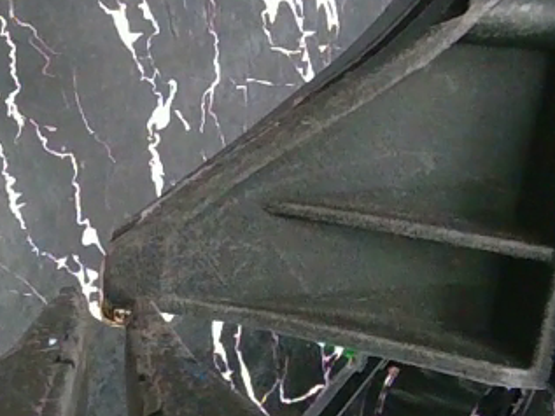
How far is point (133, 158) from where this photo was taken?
0.292m

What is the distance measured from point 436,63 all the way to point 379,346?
50 millimetres

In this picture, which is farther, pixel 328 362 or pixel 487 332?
pixel 328 362

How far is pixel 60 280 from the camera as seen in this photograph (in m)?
0.273

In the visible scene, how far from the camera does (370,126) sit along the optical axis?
0.459ft

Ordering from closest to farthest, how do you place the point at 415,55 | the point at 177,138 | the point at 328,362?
1. the point at 415,55
2. the point at 177,138
3. the point at 328,362

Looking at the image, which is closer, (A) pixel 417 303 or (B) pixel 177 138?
(A) pixel 417 303

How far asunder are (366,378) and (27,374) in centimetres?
38.1

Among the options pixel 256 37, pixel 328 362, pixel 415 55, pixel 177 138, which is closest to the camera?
pixel 415 55

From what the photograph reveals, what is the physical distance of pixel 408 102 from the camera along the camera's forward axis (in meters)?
0.139

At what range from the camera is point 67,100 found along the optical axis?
262 mm

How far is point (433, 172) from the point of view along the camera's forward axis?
0.468ft

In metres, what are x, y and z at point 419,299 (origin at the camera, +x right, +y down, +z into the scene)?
(0.025, 0.017, 0.148)

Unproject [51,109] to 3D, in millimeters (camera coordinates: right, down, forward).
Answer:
(-79, -35, 257)

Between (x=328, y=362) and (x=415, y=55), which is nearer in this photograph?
(x=415, y=55)

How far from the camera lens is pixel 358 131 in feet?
0.459

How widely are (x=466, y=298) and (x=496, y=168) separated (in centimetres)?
2.4

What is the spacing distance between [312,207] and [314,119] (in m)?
0.016

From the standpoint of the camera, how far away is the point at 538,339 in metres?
0.138

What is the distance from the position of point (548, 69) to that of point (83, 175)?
178 mm

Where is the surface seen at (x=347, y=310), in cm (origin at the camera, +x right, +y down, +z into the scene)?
(1.2, 1.9, 14.8)

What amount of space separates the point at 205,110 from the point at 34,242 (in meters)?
0.097

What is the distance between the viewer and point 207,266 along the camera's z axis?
0.144 metres
